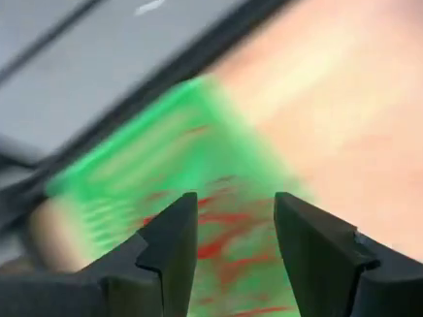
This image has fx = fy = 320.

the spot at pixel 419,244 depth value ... 19.6 cm
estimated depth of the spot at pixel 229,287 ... 20.9 cm
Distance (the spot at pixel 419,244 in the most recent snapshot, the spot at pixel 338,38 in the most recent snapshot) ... 15.7 cm
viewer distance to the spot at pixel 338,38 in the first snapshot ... 24.2 cm
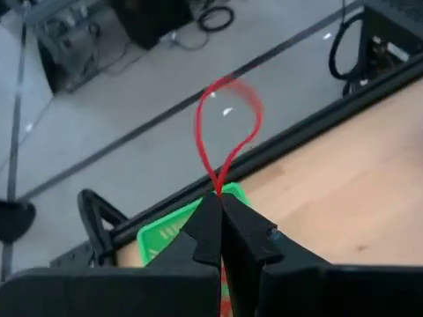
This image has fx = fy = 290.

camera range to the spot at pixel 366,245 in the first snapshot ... 6.8 cm
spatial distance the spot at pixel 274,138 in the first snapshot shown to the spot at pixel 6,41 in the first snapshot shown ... 160.6 cm
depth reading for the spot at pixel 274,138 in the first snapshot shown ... 23.1 cm
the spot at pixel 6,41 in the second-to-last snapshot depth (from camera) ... 139.8 cm
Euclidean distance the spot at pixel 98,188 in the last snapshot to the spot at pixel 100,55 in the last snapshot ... 135.8 cm
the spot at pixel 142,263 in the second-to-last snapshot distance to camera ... 6.0 cm
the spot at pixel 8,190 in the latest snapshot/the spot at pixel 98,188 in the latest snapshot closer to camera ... The spot at pixel 98,188 in the latest snapshot
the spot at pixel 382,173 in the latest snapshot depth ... 29.6 cm
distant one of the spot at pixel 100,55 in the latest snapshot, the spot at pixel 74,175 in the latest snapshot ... The spot at pixel 100,55 in the latest snapshot
